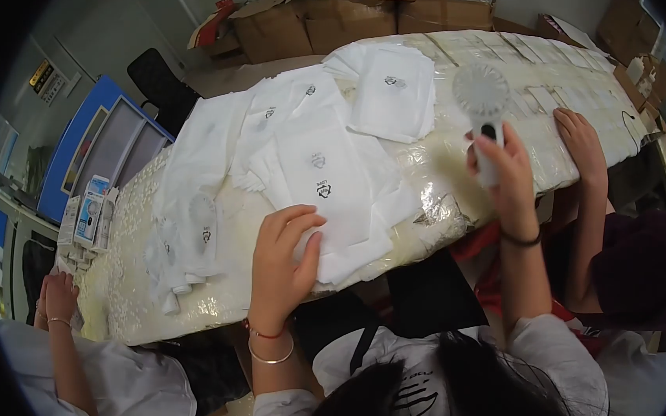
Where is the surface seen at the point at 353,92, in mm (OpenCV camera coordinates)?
(32, -199, 383)

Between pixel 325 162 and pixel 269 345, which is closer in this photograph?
pixel 269 345

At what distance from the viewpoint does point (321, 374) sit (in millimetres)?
409

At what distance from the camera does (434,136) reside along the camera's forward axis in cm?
31.6

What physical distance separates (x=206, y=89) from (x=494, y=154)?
2710 millimetres

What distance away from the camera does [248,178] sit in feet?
1.23

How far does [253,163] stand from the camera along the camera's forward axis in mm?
365

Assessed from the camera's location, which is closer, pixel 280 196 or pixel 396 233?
pixel 396 233

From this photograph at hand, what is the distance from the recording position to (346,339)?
422 mm

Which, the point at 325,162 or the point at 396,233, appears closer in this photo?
the point at 396,233

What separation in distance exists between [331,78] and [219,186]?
10.96 inches

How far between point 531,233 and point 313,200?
284mm

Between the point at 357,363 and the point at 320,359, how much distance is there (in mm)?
80

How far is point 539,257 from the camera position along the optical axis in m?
0.22

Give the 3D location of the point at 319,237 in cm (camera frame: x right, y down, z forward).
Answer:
(-1.6, 3.3, 27.4)

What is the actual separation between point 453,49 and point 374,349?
631mm

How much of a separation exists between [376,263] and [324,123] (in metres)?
0.22

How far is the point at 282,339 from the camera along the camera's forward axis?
10.45 inches

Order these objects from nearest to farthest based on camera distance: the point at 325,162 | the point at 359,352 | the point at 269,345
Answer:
the point at 269,345 < the point at 325,162 < the point at 359,352

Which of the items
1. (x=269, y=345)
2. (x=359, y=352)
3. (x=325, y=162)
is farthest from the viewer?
(x=359, y=352)

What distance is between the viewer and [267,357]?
0.862ft

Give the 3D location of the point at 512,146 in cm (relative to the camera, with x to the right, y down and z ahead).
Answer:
(19.9, -7.2, 20.9)

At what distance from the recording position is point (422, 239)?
0.28 metres
